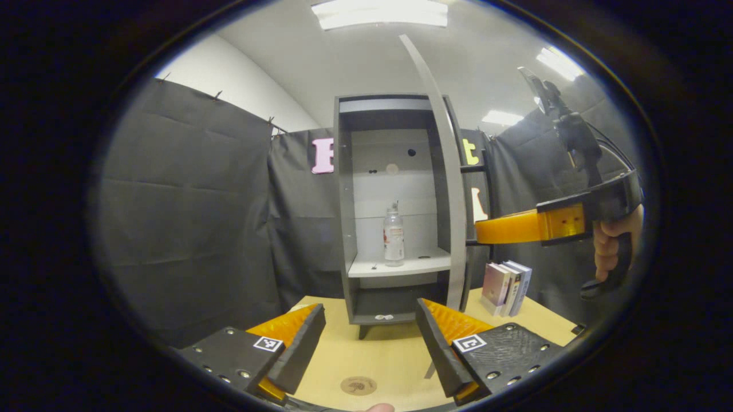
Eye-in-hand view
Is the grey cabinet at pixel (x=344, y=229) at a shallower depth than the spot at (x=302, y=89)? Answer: yep
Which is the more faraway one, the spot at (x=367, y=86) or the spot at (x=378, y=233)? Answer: the spot at (x=367, y=86)
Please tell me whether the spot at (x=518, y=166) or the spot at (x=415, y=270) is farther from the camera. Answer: the spot at (x=518, y=166)
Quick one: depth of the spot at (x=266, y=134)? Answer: 1.269 m
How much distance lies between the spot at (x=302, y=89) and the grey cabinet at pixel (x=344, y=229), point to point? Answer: 2.867 m
